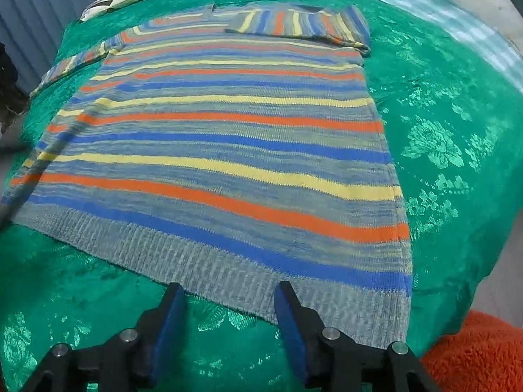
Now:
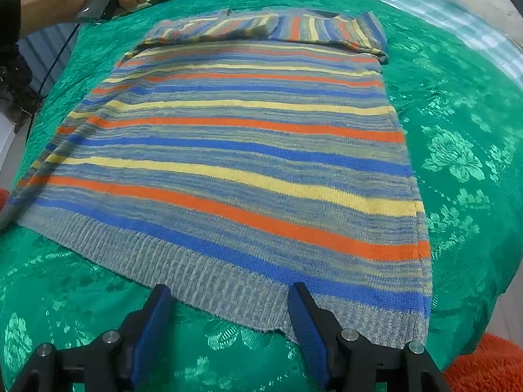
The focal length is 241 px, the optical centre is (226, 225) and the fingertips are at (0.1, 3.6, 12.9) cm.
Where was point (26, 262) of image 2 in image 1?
[22, 258]
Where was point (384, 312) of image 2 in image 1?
[367, 291]
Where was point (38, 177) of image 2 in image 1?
[30, 175]
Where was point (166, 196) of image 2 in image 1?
[155, 188]
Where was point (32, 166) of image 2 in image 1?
[23, 165]
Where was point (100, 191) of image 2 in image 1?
[91, 186]
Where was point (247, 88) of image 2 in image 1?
[231, 83]
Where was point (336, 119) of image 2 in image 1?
[318, 112]
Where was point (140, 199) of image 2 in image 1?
[131, 192]
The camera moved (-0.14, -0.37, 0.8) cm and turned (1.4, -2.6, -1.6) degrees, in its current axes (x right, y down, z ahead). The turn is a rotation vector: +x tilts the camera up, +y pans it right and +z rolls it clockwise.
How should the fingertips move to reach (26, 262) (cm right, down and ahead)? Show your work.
Same point in image 1: (22, 258)
Lens distortion: too large to triangulate
Depth ~ 14.0 cm
Right of the camera ~ -15.9 cm
Down from the camera ~ 3.0 cm
From the fingertips = (right, down, depth) - fingertips = (-15.9, 3.0, 14.0) - (0.1, 3.6, 12.9) = (-16.0, -0.6, 1.1) cm
Between the fingers? no
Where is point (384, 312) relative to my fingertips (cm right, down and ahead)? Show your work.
Same point in image 1: (367, 291)
Lens distortion: too large to triangulate
Depth ~ 8.8 cm
Right of the camera ~ 7.3 cm
Down from the camera ~ 4.1 cm
From the fingertips = (right, down, depth) - fingertips = (7.3, 4.1, 8.8) - (0.1, 3.6, 12.9) = (7.2, 0.5, -4.1) cm
Between the fingers? no
